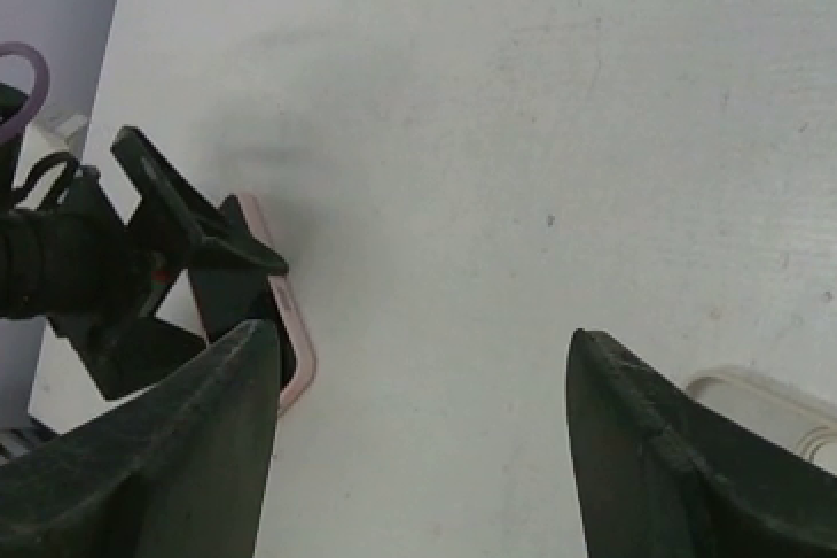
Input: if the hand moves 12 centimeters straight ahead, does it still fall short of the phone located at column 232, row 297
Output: Yes.
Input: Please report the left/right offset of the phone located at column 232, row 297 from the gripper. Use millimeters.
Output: Left 125 millimeters.
